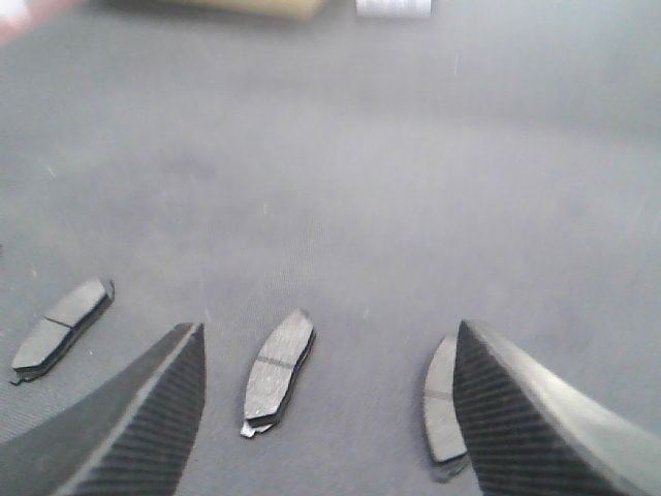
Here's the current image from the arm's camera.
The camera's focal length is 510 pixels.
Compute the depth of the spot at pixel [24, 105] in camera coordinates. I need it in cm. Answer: 73.9
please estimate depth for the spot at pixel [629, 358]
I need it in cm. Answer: 41.4
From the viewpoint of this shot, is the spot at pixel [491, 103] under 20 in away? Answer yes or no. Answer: No.
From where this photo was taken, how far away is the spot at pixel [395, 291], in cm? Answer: 46.9
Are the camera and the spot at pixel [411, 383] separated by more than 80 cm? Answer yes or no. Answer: No.
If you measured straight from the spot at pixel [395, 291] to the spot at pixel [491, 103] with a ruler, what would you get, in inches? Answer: 14.7
